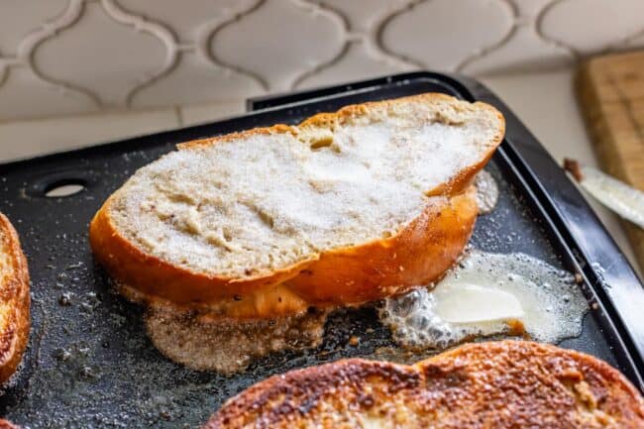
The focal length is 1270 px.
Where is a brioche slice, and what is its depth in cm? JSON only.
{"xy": [301, 210], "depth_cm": 42.9}
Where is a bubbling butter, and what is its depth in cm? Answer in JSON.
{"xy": [488, 302], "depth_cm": 43.3}
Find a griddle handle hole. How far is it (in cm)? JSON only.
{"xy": [64, 188], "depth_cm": 49.4}
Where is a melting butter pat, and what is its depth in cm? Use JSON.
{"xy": [475, 304], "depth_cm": 43.2}
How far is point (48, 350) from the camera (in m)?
0.414
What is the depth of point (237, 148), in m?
0.452
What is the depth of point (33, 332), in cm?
41.8
